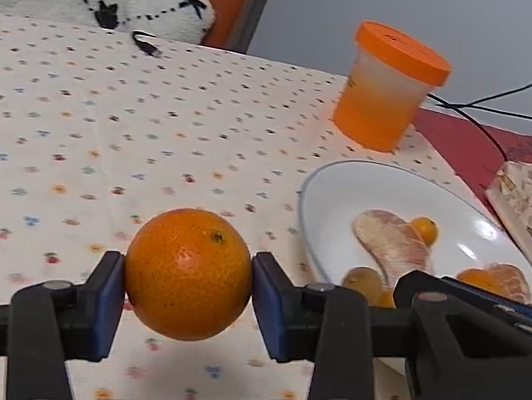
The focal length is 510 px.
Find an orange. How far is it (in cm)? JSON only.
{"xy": [187, 282], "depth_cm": 13.5}
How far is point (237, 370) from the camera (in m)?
0.23
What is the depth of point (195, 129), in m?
0.41
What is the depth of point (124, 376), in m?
0.20
